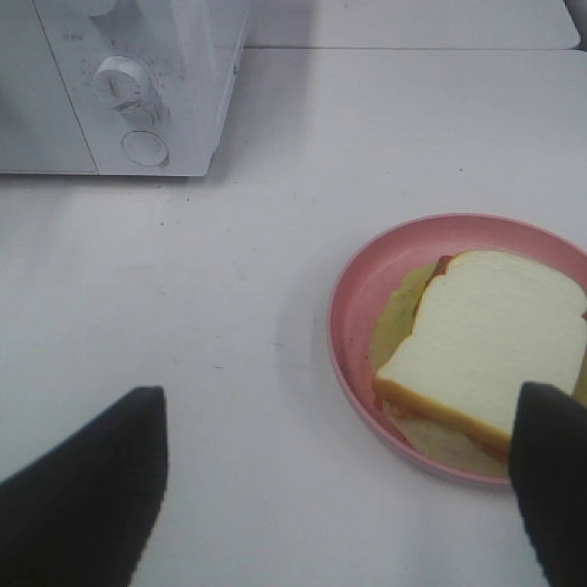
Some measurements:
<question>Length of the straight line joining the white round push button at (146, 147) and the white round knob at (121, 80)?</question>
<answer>roughly 0.073 meters</answer>
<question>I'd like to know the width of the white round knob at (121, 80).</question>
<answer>roughly 0.038 meters</answer>
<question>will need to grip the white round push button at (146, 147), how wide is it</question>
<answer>roughly 0.036 meters</answer>
